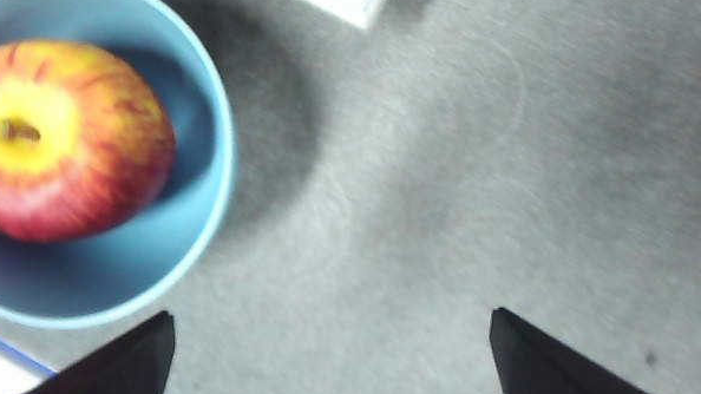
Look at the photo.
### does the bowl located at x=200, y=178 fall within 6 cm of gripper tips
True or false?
False.

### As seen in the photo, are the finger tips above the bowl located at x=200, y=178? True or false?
False.

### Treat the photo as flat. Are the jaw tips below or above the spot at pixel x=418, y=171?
Below.

